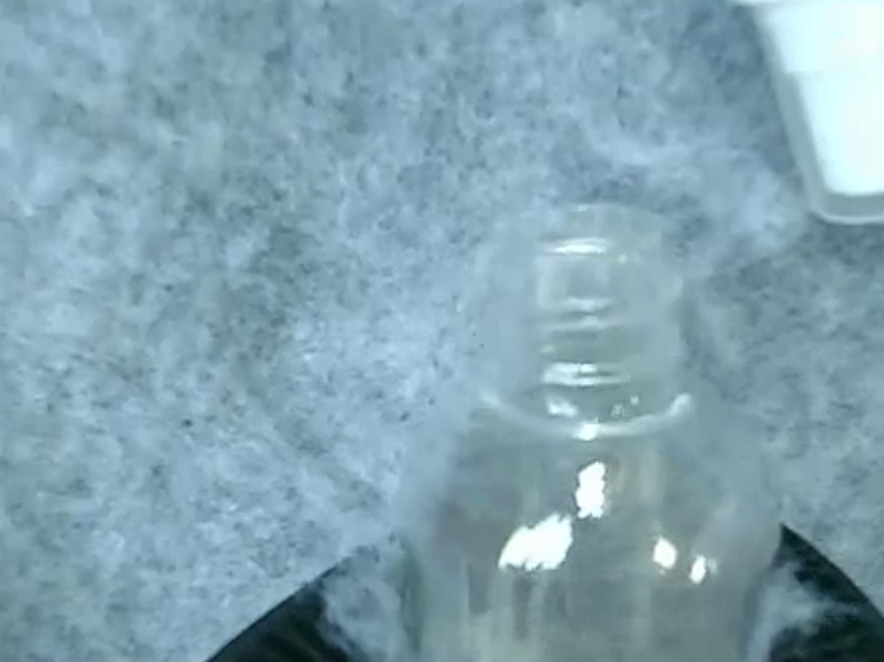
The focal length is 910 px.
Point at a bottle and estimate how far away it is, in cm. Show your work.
Location: (593, 534)
Edge pixels: (413, 556), (772, 556)
Apparent span = 772 - 413 = 359 px
True span ≈ 4.6 cm
Depth = focal length × true span / apparent span = 910 × 4.6 / 359 = 11.7 cm
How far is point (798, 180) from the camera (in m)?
0.103
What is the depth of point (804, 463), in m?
0.122
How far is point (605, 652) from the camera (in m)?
0.115
